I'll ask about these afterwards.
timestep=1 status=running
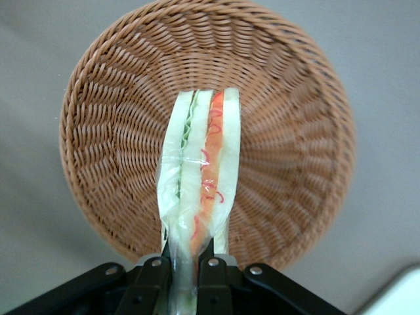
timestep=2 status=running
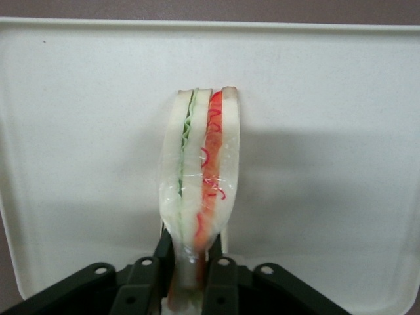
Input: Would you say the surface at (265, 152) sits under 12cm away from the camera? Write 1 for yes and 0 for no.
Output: 0
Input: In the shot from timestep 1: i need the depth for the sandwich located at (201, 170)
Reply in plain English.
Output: The camera is separated from the sandwich located at (201, 170) by 14.7cm.
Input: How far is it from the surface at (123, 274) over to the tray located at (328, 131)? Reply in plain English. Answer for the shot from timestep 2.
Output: The segment joining the surface at (123, 274) and the tray located at (328, 131) has a length of 17.9cm.
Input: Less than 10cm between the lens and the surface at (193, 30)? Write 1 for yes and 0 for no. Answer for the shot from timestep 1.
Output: 0
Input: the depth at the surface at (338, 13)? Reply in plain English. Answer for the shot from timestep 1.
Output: In camera coordinates, the surface at (338, 13) has a depth of 25.2cm.
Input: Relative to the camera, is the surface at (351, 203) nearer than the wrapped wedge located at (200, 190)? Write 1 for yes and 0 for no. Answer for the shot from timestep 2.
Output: 0
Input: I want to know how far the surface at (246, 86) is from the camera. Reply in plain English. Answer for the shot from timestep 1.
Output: The estimated depth of the surface at (246, 86) from the camera is 26.6cm.
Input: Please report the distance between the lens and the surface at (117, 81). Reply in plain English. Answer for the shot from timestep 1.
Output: The surface at (117, 81) is at a depth of 27.0cm.
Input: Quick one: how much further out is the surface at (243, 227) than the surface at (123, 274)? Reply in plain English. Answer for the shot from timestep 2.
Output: The camera's distance to the surface at (243, 227) is greater than its distance to the surface at (123, 274) by 11.6cm.
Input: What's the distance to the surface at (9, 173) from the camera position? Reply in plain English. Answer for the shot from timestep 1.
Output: The range from the camera to the surface at (9, 173) is 34.8cm.
